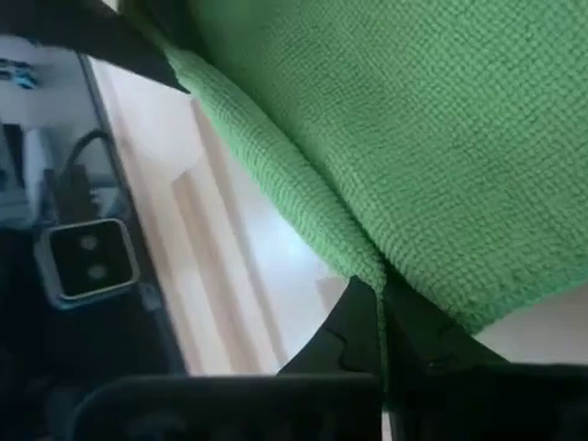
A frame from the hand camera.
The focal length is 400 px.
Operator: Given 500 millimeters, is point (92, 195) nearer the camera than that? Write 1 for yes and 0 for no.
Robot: 1
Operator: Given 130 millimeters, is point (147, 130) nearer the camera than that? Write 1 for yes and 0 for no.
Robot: 0
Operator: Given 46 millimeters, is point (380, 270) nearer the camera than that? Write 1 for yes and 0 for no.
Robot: 0
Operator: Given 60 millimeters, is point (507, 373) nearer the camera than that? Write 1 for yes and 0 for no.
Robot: 1
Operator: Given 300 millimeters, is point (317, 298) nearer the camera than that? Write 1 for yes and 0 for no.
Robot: 1
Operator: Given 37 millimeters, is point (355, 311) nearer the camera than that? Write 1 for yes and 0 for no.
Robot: 0
